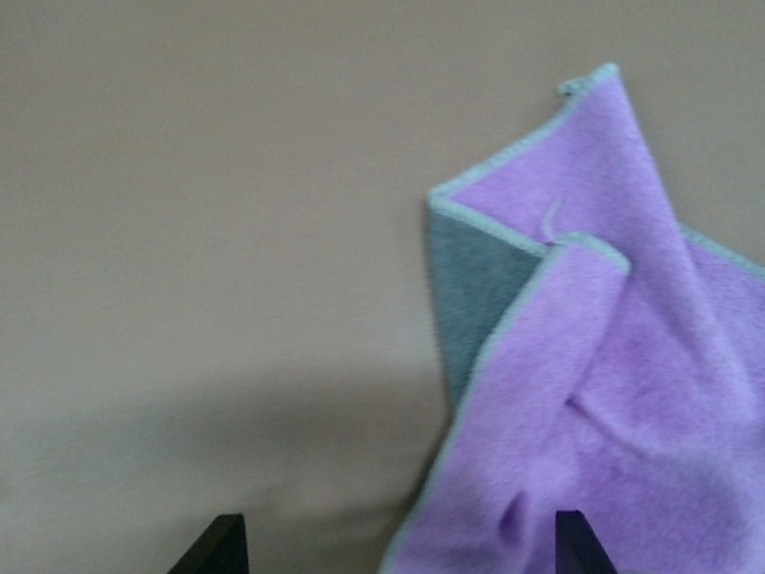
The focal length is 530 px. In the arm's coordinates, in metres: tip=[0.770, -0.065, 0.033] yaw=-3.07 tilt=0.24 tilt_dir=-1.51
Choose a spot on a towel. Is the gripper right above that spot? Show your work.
Towel: at (645, 382)
Where the gripper would land: (407, 495)
Gap right in the image ≈ 0.090 m
Gap up in the image ≈ 0.042 m
Image right, in the arm's axes = (cos(yaw), sin(yaw)) = (cos(-3.07), sin(-3.07)) = (-0.997, -0.072)
Image up, in the arm's axes = (-sin(yaw), cos(yaw)) = (0.072, -0.997)
Move = gap right × image right + gap up × image up = 0.090 × (-0.997, -0.072) + 0.042 × (0.072, -0.997) = (-0.087, -0.048) m
Goal = tip + move = (0.770, -0.065) + (-0.087, -0.048) = (0.683, -0.113) m
Distance to move = √((-0.087)² + (-0.048)²) = 0.099 m
Lined up (within 0.02 m)? 0.099 ≥ 0.02, so no
